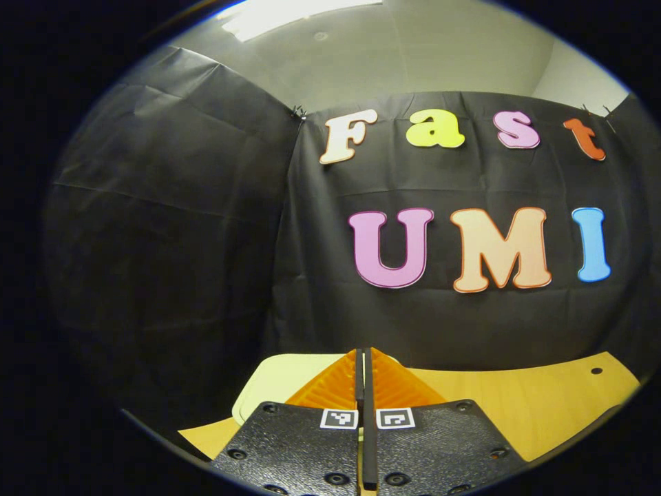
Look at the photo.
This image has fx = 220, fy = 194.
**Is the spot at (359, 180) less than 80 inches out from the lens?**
yes

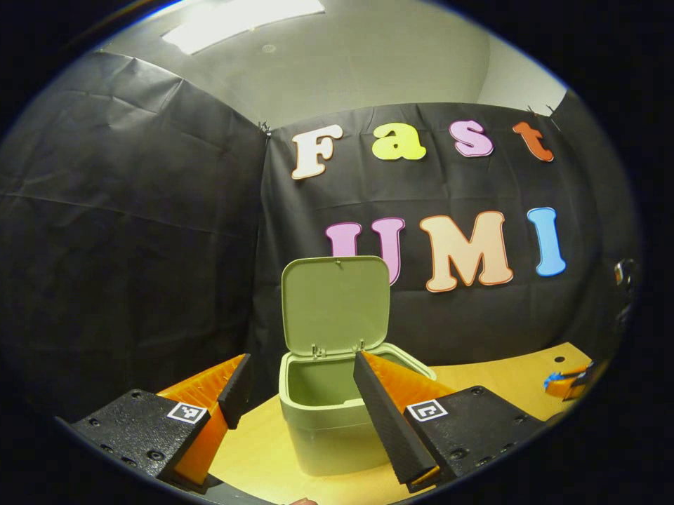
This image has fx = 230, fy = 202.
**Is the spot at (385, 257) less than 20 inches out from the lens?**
no

